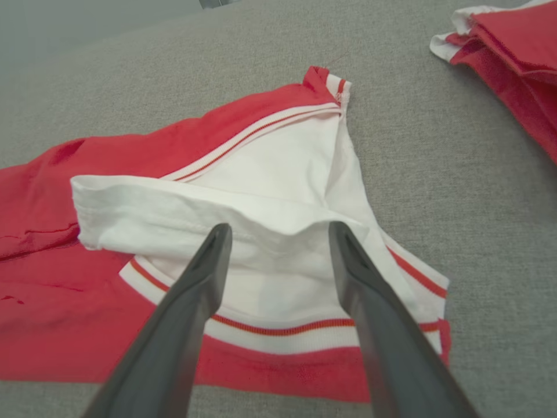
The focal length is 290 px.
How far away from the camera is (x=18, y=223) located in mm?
207

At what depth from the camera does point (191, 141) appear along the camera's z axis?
0.182 m

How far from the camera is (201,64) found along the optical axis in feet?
0.833

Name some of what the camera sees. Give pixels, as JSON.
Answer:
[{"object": "white sleeve", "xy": [269, 198]}]

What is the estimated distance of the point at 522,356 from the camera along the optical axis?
11.7 cm

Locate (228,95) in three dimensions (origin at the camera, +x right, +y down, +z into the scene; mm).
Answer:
(-39, -89, 222)

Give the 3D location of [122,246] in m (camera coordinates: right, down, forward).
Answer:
(-0.080, 0.019, 0.144)

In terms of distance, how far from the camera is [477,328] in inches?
4.87

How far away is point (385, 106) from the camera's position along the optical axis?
184mm

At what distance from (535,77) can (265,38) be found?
20.0 centimetres

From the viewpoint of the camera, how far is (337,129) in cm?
16.3

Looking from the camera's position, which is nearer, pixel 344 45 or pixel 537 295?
pixel 537 295

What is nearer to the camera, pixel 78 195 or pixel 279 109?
pixel 78 195

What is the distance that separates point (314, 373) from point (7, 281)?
0.225m

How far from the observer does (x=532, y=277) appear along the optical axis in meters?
0.127

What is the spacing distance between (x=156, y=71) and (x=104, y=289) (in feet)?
0.685

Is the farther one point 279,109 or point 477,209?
point 279,109

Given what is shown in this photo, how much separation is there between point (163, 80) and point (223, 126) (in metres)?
0.121
